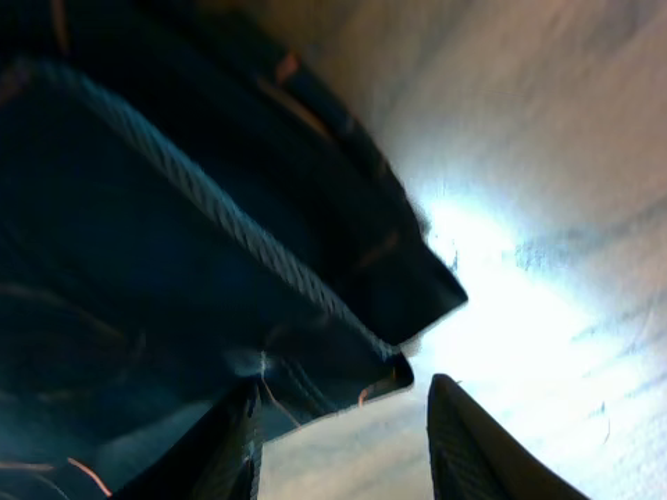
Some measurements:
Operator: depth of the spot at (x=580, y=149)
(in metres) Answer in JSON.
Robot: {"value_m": 0.083}
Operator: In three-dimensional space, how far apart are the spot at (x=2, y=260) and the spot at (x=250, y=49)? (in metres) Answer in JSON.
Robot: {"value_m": 0.055}
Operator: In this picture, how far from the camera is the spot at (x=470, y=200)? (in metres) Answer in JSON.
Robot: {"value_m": 0.086}
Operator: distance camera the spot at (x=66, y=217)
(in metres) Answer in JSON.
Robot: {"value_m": 0.073}
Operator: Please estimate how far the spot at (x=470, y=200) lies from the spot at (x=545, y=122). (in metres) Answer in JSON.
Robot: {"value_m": 0.019}
